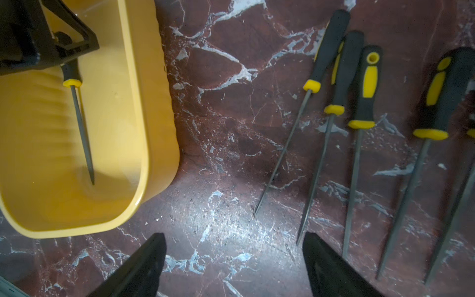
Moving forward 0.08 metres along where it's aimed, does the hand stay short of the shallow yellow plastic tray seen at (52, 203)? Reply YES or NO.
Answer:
NO
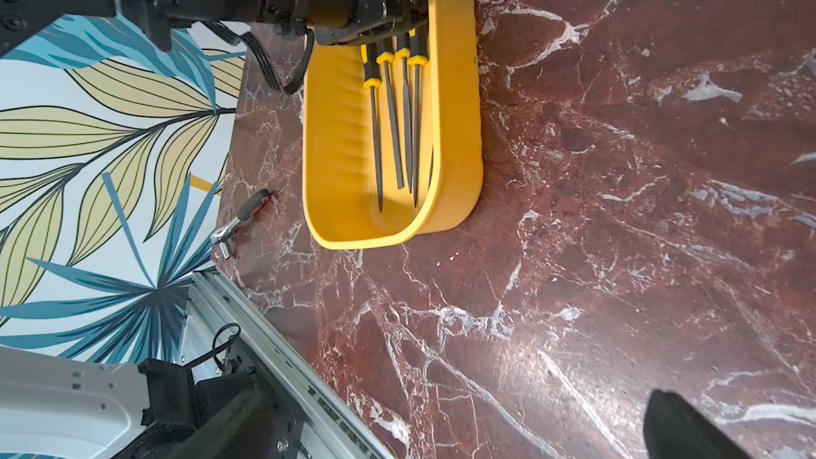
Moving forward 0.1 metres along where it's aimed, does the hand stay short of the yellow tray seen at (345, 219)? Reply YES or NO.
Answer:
YES
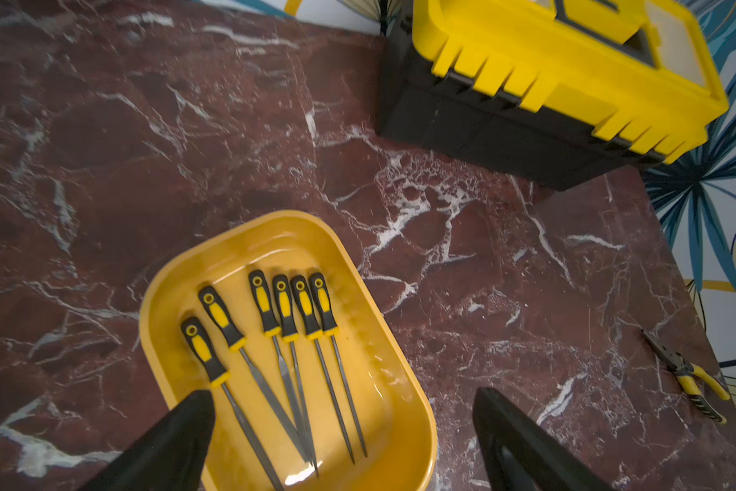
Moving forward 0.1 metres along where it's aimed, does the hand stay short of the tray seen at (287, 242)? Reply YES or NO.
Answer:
YES
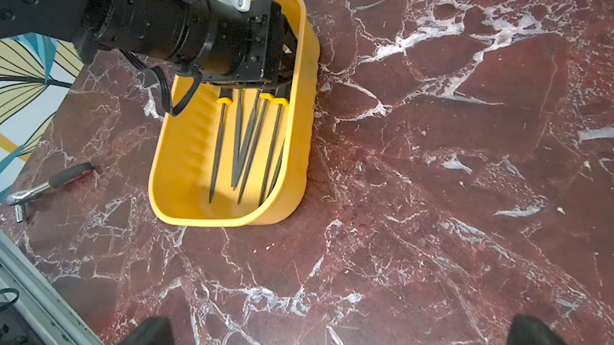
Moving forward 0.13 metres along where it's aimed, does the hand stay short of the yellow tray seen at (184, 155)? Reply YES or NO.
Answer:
YES
